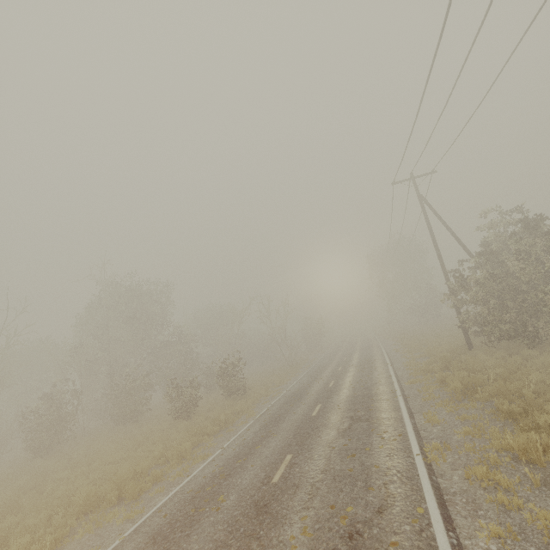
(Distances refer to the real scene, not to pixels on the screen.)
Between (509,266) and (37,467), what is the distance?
2764 centimetres

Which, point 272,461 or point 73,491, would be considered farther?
point 73,491

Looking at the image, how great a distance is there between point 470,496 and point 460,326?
14358 millimetres

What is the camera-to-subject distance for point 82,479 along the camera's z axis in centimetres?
1135

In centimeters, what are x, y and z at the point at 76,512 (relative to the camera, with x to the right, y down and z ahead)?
(-658, 790, 914)

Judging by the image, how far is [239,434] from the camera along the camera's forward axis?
12.5m

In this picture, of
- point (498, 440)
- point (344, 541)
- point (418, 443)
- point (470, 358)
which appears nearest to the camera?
point (344, 541)

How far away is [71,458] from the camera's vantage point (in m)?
16.9

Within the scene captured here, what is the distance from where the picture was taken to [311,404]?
1373 cm

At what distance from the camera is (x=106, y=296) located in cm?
2630

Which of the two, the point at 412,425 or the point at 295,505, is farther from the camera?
the point at 412,425

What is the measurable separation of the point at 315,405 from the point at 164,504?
24.7 ft

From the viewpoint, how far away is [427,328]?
33438mm

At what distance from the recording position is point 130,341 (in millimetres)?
26188

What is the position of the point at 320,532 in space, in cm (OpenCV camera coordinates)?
(83, 473, 505)

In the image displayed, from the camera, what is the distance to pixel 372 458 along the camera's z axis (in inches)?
283

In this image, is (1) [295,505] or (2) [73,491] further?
(2) [73,491]

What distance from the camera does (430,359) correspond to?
1641 cm

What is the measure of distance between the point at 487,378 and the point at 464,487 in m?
7.85

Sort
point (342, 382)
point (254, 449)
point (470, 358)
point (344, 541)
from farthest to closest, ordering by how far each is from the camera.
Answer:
point (342, 382) > point (470, 358) > point (254, 449) > point (344, 541)

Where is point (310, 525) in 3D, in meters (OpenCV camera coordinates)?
(0.68, 4.81, 5.28)

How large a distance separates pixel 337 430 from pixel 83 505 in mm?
8853

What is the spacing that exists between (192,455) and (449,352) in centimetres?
1531
